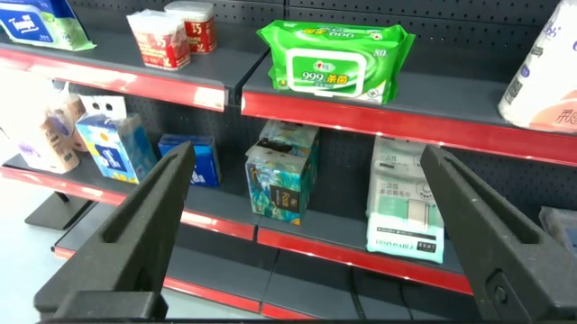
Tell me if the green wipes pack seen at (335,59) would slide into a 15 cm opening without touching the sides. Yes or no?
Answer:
yes
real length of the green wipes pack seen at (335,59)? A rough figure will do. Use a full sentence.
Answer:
From one end to the other, the green wipes pack seen at (335,59) is roughly 19 cm.
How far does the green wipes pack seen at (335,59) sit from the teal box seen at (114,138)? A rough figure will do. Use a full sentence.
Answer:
The teal box seen at (114,138) and the green wipes pack seen at (335,59) are 60 cm apart.
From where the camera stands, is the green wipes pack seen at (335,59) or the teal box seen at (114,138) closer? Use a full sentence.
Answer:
Comparing how far the green wipes pack seen at (335,59) and the teal box seen at (114,138) are from the camera, the nearer is the green wipes pack.
